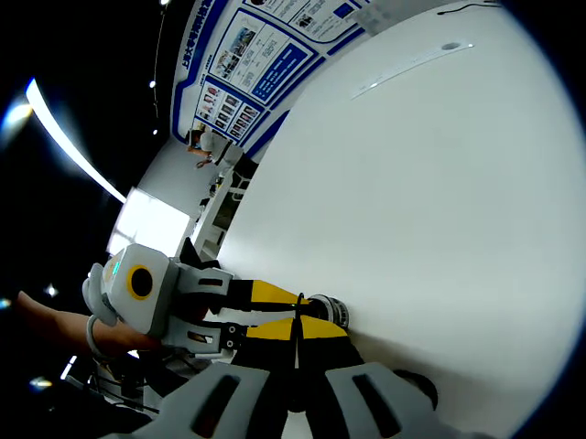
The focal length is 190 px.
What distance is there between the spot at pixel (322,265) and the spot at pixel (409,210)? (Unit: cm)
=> 9.9 centimetres.
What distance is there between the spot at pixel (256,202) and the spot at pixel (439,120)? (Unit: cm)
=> 43.3 centimetres.
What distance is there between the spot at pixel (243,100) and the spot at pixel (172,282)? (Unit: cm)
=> 285.9 centimetres.
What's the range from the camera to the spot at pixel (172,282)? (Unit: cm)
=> 14.1 centimetres.
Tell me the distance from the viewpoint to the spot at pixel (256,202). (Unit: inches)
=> 19.1 inches.
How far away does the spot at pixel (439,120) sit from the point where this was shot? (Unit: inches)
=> 5.3 inches.
